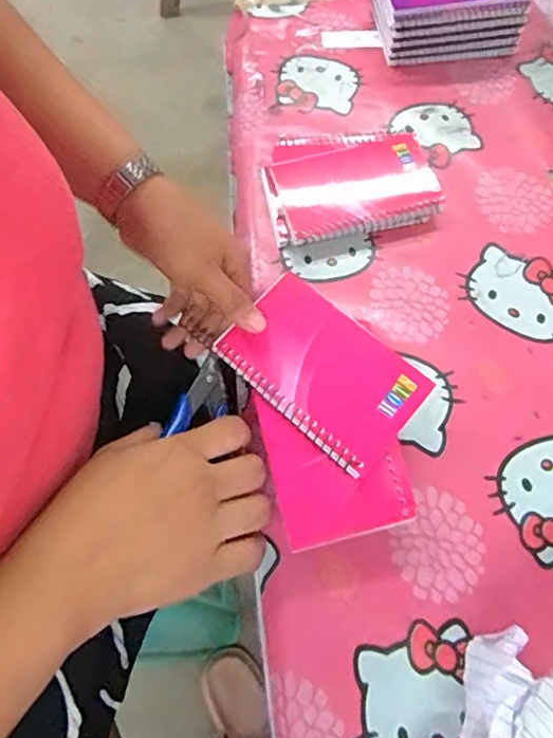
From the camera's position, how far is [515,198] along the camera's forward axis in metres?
0.498

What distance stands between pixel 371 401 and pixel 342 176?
0.699 feet

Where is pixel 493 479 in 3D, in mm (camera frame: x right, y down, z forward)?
(149, 72, 427)

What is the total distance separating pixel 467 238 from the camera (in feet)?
1.607

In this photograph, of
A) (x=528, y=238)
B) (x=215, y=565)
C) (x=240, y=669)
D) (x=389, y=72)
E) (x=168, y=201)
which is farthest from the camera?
(x=240, y=669)

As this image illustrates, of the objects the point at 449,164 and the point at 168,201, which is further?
the point at 449,164

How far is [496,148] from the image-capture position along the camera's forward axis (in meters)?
0.516

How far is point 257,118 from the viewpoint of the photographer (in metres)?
0.529

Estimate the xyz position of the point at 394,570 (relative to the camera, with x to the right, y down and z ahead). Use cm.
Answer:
(7.6, 12.6, 41.2)

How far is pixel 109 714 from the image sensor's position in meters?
0.486

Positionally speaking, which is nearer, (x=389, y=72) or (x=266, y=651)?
(x=266, y=651)

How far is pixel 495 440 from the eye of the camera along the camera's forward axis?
1.425 ft

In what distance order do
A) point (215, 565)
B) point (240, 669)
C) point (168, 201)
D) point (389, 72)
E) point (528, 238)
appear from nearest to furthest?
point (215, 565)
point (168, 201)
point (528, 238)
point (389, 72)
point (240, 669)

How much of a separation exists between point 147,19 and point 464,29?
4.447ft

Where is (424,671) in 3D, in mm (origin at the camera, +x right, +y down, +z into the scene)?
(88, 176, 392)

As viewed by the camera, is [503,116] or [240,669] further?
[240,669]

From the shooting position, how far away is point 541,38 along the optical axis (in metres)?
0.568

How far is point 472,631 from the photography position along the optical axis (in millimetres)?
398

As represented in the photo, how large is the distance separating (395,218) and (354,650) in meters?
0.312

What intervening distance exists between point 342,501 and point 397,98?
38.5 centimetres

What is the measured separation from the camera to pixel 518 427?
0.437 m

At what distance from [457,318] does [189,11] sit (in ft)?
5.009

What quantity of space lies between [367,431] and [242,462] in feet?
0.291
